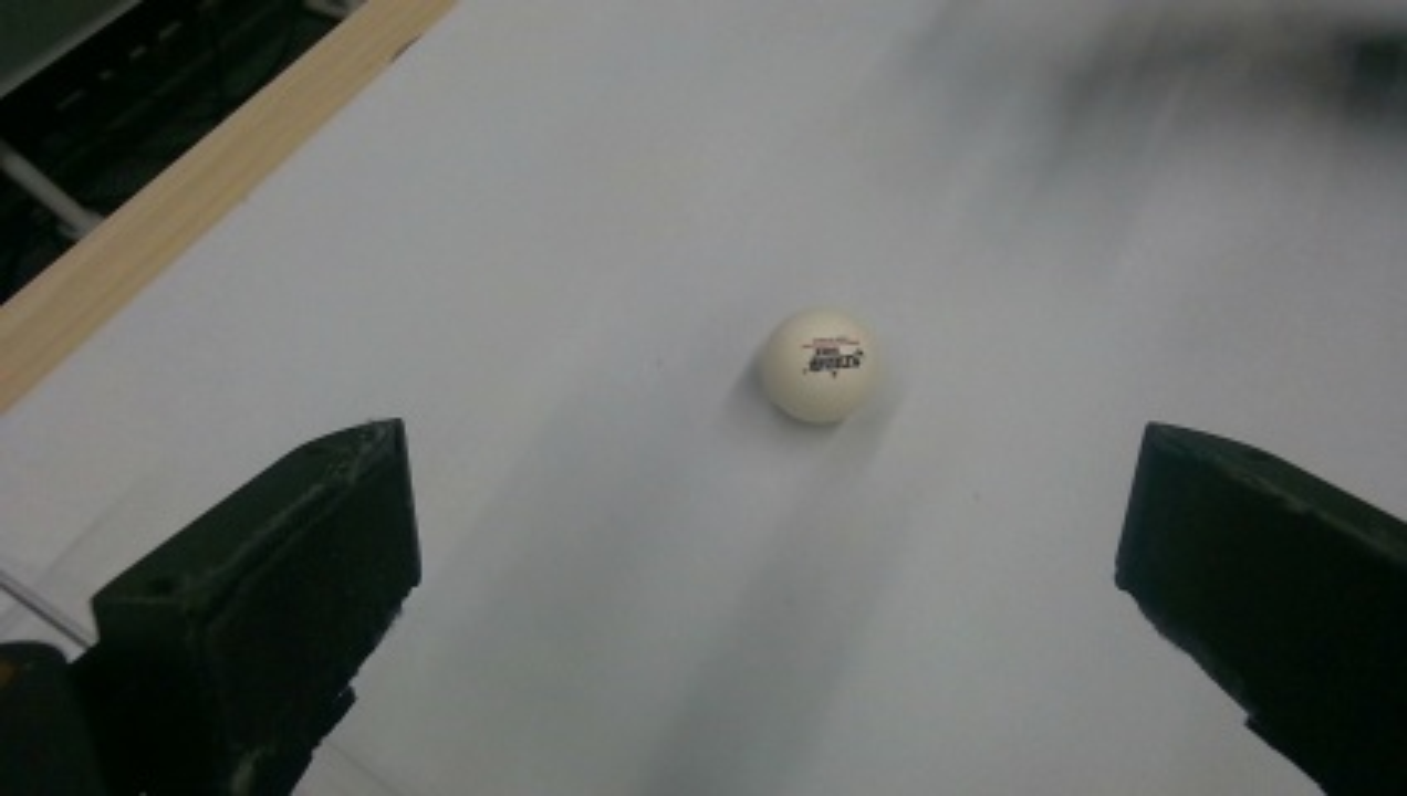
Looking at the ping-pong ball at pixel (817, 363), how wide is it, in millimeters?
37

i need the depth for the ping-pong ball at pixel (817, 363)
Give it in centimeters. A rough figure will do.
24

